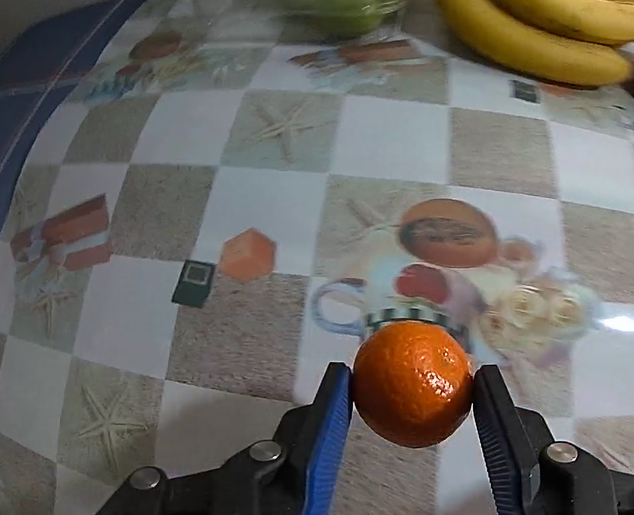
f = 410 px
Depth of point (84, 195) from the viewer? No need to be exact. -> 24 cm
Which of point (292, 228) or point (452, 41) is the shorter distance from the camera? -> point (292, 228)
Please compute the straight-line distance between point (282, 276) and point (84, 195). No need to be exact. -> 15 cm
Where along the depth axis is point (282, 276), counting from the camera? No need to be exact. -> 20 cm
